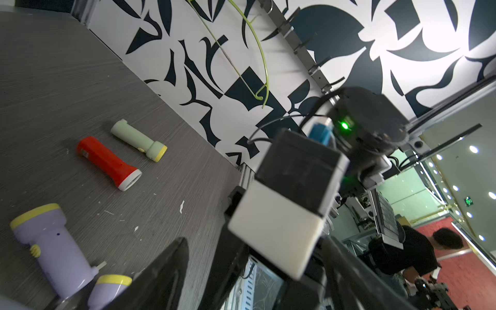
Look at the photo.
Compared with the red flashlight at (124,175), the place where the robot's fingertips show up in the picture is lower.
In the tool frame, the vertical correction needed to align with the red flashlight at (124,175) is 4.5 inches down.
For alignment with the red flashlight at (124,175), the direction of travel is left.
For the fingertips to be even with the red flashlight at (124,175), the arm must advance 8.9 inches.
